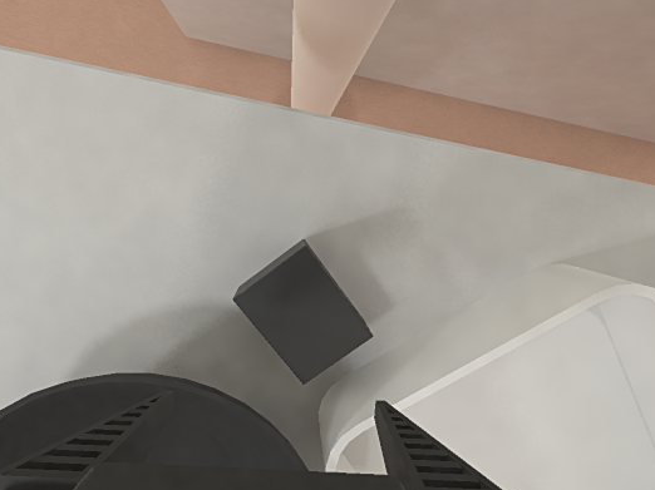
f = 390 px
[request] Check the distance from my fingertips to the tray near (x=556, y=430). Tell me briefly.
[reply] 0.21 meters, roughly.
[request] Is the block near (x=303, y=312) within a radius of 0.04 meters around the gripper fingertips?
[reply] No
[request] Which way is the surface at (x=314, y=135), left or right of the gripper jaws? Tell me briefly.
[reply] Right, that's it.
